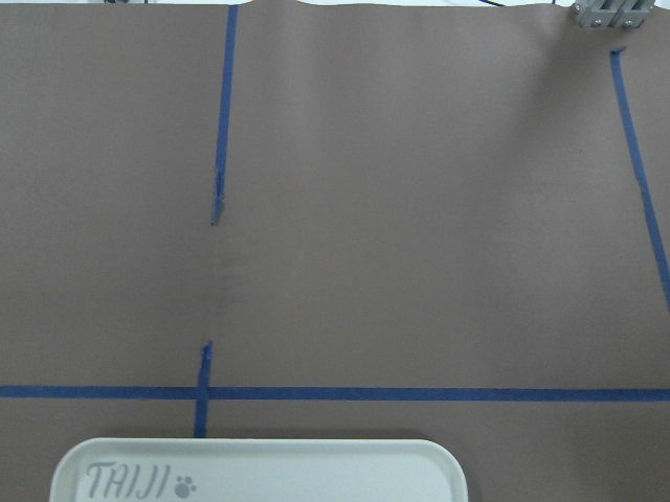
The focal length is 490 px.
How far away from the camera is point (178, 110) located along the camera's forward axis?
479 mm

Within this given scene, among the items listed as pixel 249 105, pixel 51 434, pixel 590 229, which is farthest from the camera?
pixel 249 105

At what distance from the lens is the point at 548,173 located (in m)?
0.457

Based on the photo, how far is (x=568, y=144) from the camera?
46.7cm

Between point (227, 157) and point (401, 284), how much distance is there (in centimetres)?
20.3

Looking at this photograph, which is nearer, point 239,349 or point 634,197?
point 239,349

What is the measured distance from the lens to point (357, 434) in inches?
15.04

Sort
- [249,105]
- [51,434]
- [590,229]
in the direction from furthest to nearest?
[249,105] > [590,229] > [51,434]

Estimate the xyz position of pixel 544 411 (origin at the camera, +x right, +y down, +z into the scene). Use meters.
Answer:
(0.167, 0.126, 0.388)

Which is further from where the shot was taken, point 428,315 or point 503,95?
point 503,95

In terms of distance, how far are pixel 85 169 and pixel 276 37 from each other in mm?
234

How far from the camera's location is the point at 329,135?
47.0cm

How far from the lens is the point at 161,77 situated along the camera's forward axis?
0.492m

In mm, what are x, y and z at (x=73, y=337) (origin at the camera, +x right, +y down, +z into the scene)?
(-219, 70, 407)

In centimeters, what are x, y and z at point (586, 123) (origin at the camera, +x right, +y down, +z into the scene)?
(24.5, -12.7, 47.5)

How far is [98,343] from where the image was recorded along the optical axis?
1.330 ft

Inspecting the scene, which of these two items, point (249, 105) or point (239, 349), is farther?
point (249, 105)

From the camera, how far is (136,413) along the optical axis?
38.7 cm

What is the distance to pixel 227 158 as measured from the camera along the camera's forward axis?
0.462 m

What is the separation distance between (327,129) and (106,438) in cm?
32.7

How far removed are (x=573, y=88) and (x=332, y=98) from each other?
24.2cm

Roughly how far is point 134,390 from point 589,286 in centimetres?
39.2

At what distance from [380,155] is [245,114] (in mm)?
139
